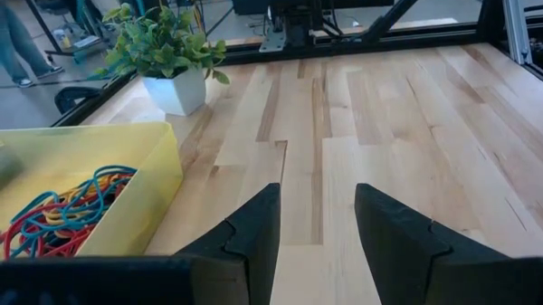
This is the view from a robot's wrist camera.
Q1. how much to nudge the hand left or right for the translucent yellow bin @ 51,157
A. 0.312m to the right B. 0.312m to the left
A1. B

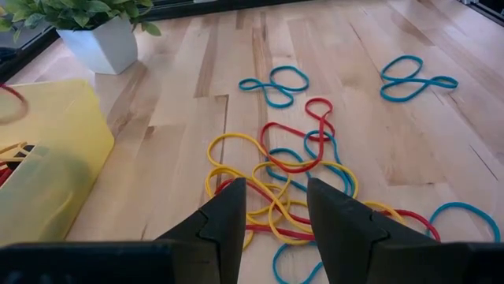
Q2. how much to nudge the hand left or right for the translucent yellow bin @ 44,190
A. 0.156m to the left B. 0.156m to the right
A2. A

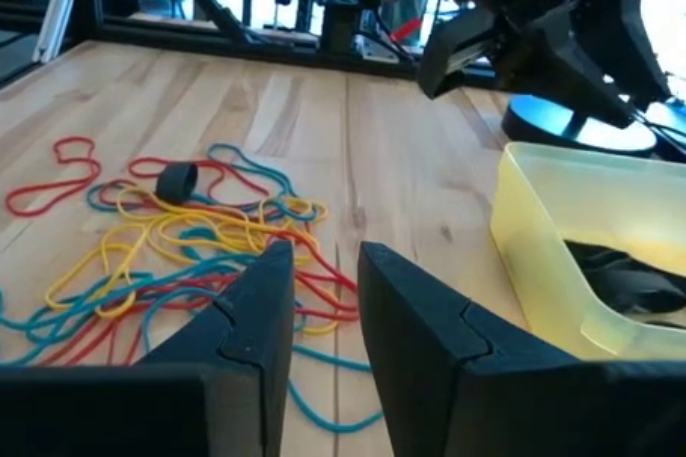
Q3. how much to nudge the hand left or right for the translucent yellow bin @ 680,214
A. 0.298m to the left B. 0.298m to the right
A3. B

